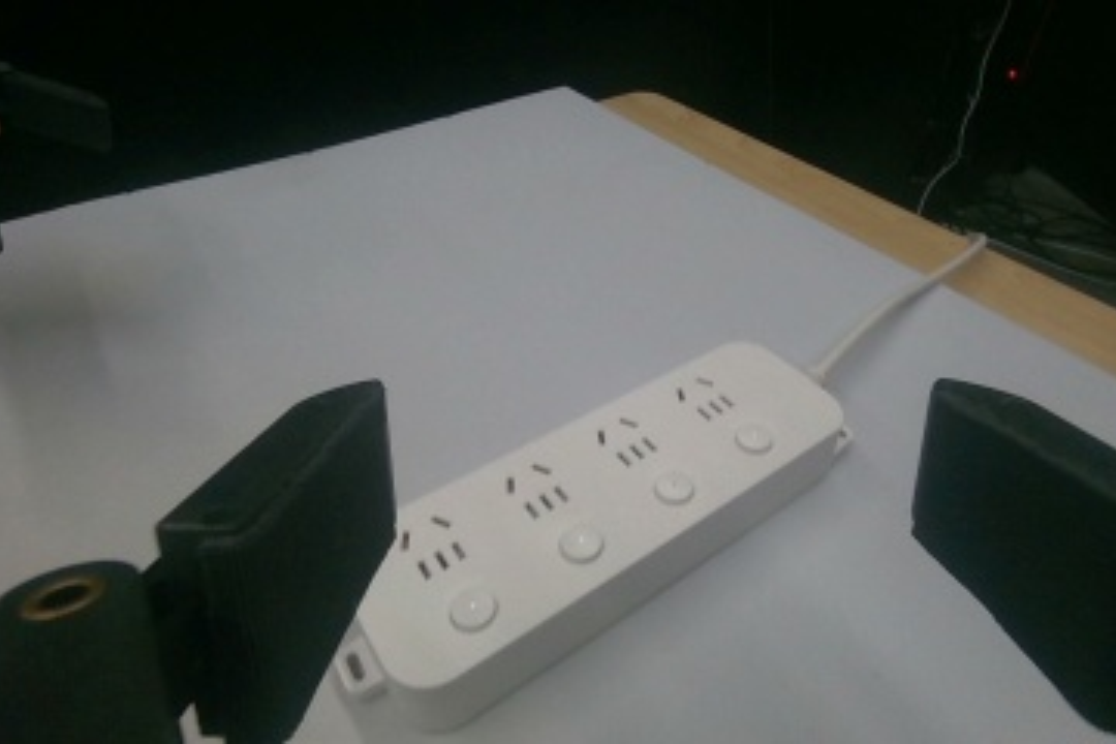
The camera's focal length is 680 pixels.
### I'm curious how long the strip at (609, 513) is.
216mm

### I'm curious how wide the strip at (609, 513) is.
71mm

### Tell me the distance between the camera and the strip at (609, 513).
242mm

